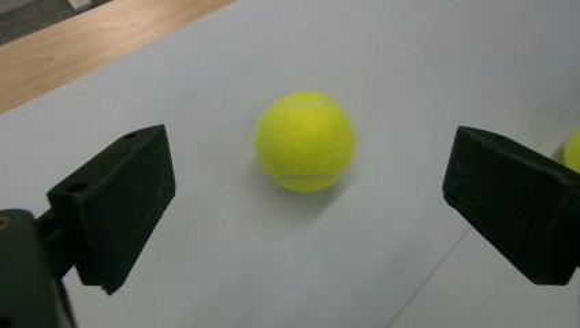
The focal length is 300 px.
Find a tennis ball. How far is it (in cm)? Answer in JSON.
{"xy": [305, 133], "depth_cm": 17.1}
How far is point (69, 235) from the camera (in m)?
0.06
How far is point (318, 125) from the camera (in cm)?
17.2
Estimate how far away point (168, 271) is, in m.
0.19
